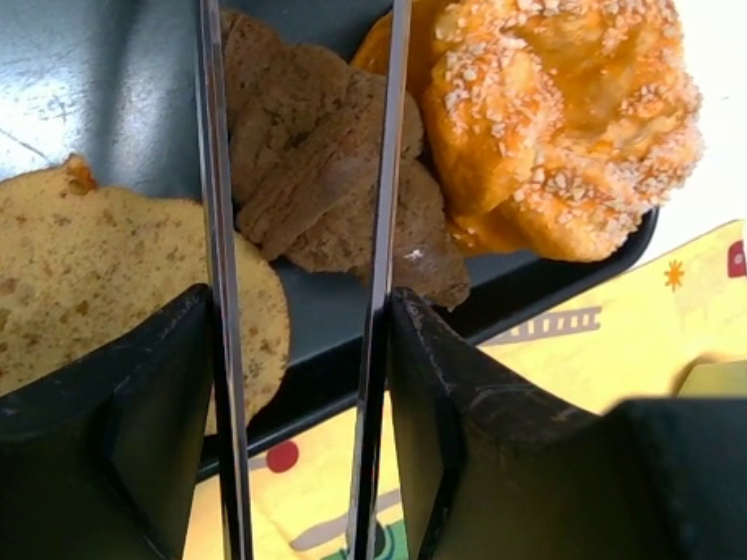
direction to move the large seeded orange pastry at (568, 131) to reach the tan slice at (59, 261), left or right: left
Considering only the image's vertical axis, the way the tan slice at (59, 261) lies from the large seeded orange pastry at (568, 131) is down.
